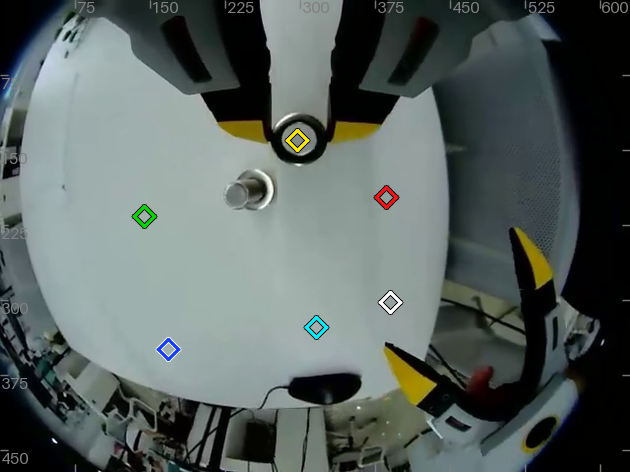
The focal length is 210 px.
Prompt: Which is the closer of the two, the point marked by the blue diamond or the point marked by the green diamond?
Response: the point marked by the green diamond

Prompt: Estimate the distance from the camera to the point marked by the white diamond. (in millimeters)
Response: about 232 mm

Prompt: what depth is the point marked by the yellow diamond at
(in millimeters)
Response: about 183 mm

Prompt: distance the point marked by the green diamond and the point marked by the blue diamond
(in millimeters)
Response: about 219 mm

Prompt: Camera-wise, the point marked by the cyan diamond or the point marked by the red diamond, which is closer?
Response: the point marked by the red diamond

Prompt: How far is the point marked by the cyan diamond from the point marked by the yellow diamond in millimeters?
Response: about 211 mm

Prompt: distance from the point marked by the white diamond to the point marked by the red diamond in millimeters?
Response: about 128 mm

